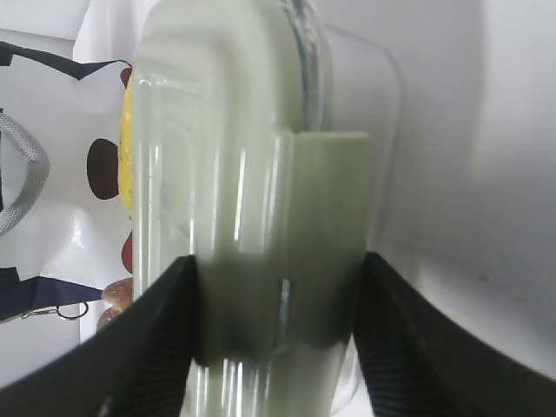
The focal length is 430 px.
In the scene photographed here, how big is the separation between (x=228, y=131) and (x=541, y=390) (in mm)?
76

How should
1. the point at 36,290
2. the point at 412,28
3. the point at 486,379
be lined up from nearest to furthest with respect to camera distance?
the point at 486,379, the point at 412,28, the point at 36,290

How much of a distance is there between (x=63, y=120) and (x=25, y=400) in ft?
1.060

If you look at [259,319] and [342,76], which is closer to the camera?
[259,319]

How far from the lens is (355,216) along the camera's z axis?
0.098 metres

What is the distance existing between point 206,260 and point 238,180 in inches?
0.91

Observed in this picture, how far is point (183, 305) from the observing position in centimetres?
9.9

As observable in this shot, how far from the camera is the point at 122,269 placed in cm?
37.8

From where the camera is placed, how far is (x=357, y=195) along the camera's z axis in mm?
97

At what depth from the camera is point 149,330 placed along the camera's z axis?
0.261 ft

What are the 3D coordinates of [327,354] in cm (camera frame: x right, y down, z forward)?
(1.2, 4.1, 10.7)

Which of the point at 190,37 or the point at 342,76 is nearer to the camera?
the point at 190,37

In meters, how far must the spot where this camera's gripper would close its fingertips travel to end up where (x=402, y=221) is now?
0.049

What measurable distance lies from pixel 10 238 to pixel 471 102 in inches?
13.05

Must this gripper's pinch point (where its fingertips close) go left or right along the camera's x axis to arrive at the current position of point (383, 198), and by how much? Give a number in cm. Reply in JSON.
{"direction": "right", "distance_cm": 3.7}

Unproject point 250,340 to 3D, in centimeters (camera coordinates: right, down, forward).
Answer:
(-0.7, 3.6, 10.3)

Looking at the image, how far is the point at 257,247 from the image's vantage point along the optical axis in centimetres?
9.7

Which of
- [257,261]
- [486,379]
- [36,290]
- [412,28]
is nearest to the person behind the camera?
[486,379]

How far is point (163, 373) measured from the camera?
0.085 metres

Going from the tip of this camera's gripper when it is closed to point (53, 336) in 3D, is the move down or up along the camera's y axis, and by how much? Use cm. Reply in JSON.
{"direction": "down", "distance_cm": 25.5}

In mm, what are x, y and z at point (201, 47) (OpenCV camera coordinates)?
(-20, -38, 111)

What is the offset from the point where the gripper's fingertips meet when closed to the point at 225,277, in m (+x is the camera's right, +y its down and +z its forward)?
(-0.012, -0.005, -0.017)

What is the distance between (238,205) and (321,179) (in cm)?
2.1

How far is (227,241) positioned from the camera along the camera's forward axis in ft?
0.335

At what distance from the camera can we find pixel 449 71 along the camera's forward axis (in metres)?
0.125

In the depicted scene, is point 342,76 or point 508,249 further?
point 342,76

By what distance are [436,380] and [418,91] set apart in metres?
0.095
